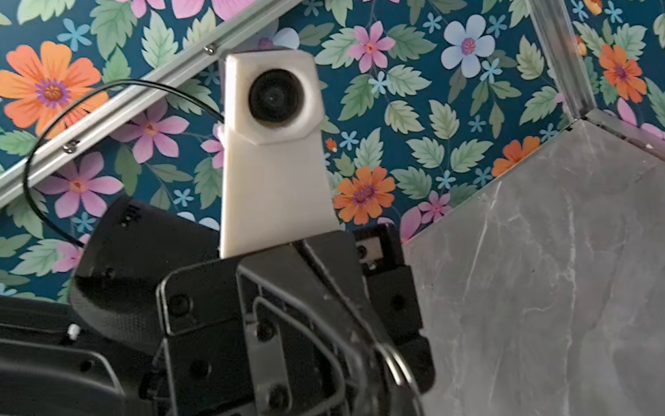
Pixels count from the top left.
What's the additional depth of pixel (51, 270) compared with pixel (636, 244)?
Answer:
The depth gap between pixel (636, 244) and the farther pixel (51, 270) is 233 mm.
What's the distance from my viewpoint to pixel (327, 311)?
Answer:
Seen from the camera, pixel (327, 311) lies at a depth of 136 mm.
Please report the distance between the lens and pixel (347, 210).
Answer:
Measured from the camera, pixel (347, 210) is 768 mm away.
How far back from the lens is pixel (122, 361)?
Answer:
In camera coordinates, pixel (122, 361) has a depth of 279 mm.
